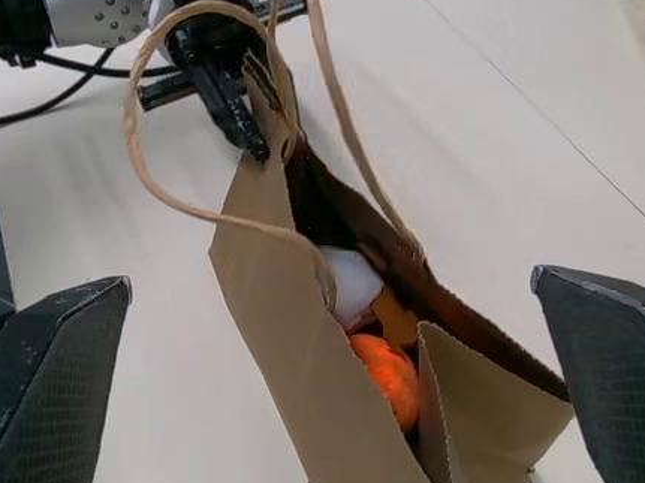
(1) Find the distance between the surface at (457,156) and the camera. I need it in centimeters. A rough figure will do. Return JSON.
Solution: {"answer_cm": 42}
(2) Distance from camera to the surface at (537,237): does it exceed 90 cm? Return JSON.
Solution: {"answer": false}
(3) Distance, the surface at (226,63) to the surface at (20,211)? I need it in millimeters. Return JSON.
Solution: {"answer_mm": 191}
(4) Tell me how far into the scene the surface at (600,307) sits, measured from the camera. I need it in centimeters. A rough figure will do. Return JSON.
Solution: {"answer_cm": 9}
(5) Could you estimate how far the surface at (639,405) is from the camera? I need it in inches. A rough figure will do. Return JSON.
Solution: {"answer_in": 3}
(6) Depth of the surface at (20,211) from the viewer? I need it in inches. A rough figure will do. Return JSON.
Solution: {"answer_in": 15}
